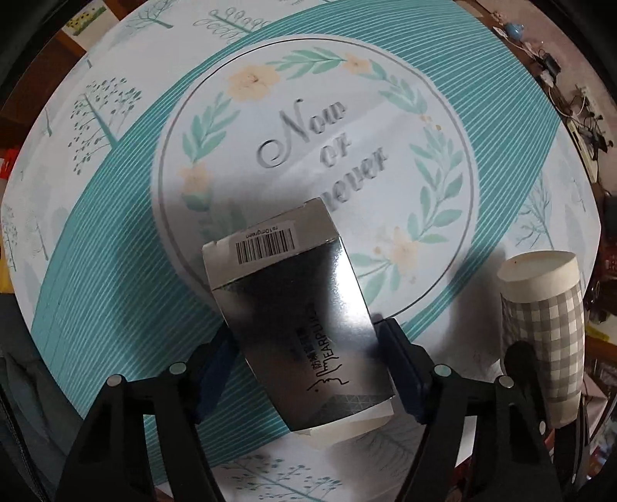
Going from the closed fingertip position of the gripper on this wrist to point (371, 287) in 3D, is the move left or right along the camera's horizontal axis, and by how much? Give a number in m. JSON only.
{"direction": "right", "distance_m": 0.034}

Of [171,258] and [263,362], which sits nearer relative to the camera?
[263,362]

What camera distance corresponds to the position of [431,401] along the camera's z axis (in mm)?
62

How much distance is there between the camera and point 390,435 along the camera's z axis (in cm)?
13.2

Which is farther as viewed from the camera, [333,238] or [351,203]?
[351,203]

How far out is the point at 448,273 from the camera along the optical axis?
125 millimetres

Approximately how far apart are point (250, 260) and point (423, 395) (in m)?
0.08

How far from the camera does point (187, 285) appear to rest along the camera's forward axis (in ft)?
0.40

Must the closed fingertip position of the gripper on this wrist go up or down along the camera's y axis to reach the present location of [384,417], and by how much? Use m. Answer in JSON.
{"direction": "down", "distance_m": 0.051}

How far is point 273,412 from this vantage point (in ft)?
0.42

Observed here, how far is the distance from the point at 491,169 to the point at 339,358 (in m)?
0.16

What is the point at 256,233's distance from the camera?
0.10 meters

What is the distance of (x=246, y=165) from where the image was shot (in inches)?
4.68

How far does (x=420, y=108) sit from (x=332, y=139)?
68 millimetres

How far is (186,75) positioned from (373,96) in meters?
0.13

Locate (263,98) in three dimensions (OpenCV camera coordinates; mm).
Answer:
(-26, -97, 116)

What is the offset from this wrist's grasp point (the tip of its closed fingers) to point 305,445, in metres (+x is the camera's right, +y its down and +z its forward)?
(-0.002, 0.096, 0.001)

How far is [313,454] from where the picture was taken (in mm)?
132

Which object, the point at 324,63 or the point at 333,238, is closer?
the point at 333,238

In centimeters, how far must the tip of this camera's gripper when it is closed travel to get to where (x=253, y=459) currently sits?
12.5

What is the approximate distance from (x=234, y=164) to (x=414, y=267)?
4.54 inches

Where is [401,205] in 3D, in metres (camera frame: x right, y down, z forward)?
(0.052, -0.031, 0.122)

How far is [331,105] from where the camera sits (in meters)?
0.12

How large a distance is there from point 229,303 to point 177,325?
58mm

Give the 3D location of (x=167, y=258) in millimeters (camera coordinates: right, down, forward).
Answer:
(-82, -1, 121)
